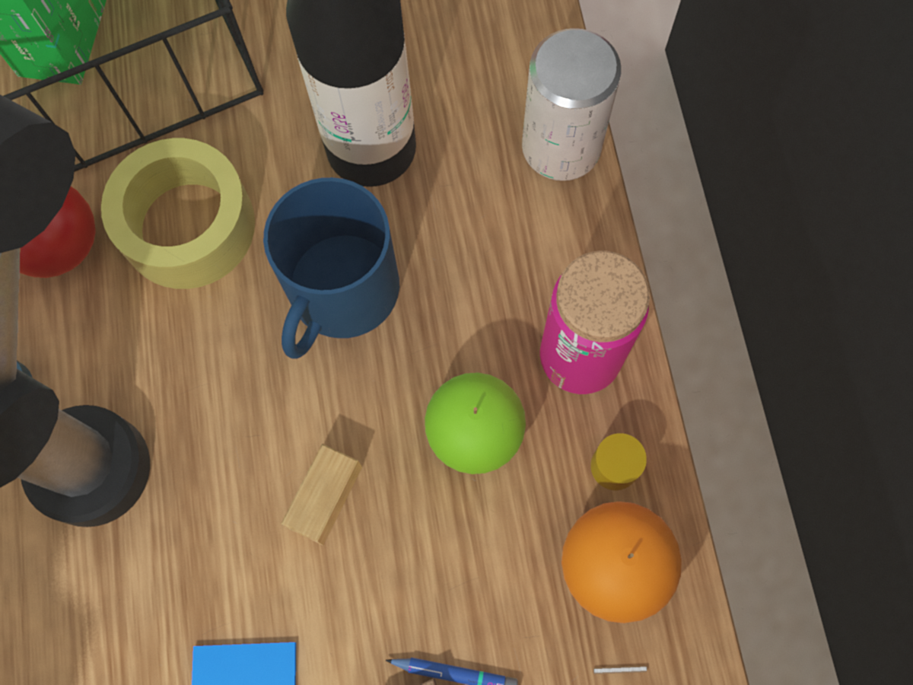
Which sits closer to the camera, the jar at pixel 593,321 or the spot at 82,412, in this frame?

The jar at pixel 593,321 is the nearer one.

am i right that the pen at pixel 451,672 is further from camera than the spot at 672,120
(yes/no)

No.

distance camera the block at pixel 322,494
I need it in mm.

It's 713 millimeters away.

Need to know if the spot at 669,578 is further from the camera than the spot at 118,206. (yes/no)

No.

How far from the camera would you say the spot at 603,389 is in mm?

Around 765 millimeters.

